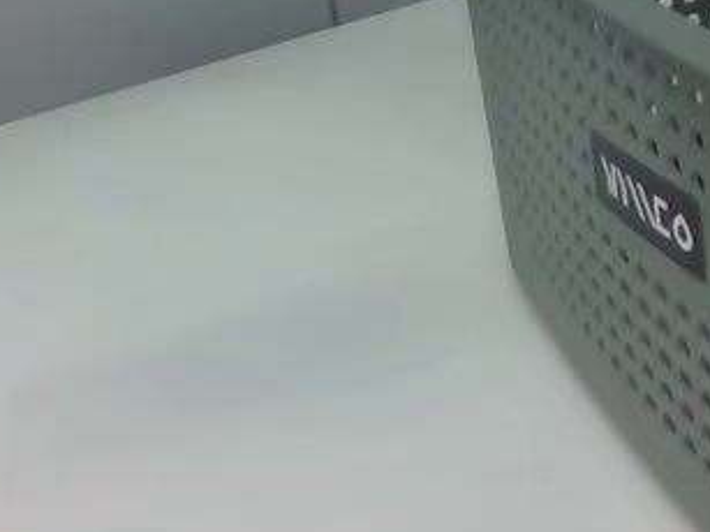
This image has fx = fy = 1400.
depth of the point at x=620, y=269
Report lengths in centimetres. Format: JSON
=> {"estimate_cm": 38.1}
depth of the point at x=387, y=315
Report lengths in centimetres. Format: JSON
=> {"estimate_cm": 51.6}
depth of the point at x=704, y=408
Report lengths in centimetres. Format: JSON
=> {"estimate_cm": 35.6}
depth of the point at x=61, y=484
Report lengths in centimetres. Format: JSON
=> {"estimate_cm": 46.6}
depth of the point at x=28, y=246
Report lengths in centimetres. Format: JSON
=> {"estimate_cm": 61.1}
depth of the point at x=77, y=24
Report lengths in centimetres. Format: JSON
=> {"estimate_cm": 82.7}
